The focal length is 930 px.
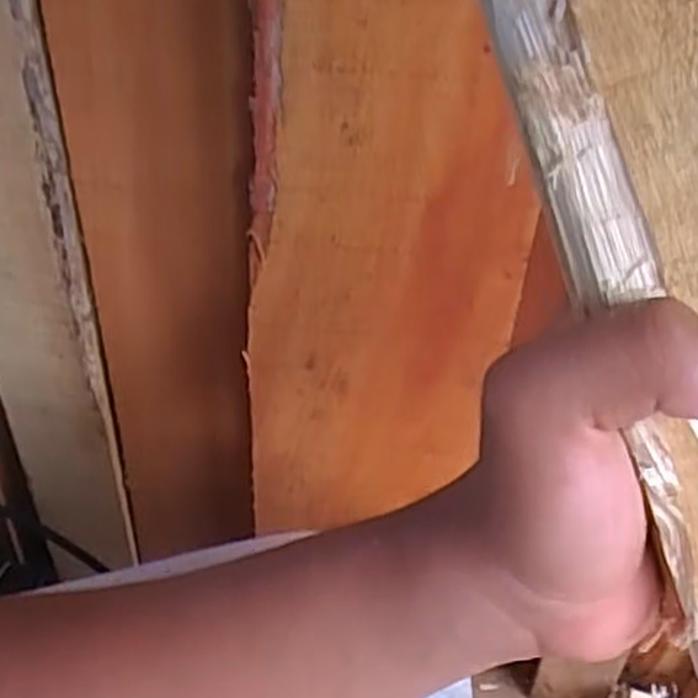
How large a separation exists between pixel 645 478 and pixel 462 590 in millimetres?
55

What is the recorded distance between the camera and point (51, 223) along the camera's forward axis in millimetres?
419

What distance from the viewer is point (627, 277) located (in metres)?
0.196

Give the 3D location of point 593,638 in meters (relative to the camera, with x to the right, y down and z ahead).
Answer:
(0.064, 0.076, 0.237)

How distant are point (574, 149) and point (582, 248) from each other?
0.069 ft

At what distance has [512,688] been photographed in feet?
1.976

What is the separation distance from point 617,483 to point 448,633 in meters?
0.065

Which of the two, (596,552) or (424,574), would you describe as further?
(424,574)

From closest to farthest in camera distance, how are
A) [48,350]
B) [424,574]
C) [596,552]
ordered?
[596,552] < [424,574] < [48,350]

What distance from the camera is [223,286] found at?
42.8 centimetres

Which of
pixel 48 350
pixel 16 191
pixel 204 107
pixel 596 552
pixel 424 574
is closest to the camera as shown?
pixel 596 552

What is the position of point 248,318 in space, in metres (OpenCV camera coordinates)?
(-0.045, -0.014, 0.420)

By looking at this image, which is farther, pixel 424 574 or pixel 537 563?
pixel 424 574

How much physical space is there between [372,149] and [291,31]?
0.053m

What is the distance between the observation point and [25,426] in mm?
516

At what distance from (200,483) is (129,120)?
21.9cm

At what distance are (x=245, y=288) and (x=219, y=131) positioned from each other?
81mm

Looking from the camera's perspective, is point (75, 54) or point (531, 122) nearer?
point (531, 122)

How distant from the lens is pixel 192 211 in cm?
39.9

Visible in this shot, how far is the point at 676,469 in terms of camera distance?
211mm

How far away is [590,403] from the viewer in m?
0.191

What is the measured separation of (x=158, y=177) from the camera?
39.2 centimetres

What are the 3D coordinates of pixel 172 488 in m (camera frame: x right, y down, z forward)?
(-0.101, 0.080, 0.528)
